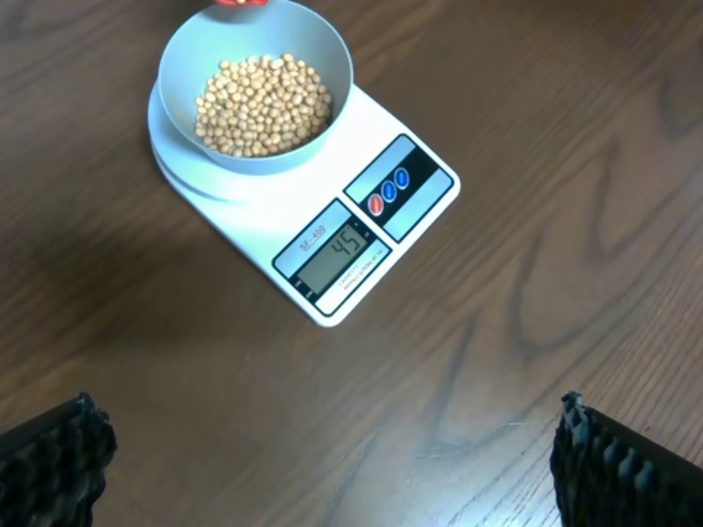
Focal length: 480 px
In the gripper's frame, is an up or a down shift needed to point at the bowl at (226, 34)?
It's up.
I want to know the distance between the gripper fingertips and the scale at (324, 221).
24.9cm away.
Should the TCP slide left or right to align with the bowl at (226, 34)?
The bowl at (226, 34)? left.
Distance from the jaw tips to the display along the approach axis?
23.6cm more.
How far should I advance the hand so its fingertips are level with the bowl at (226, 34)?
28.7cm ahead.
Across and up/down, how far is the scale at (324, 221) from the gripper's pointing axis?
Go 0.8cm to the left and 4.9cm down.
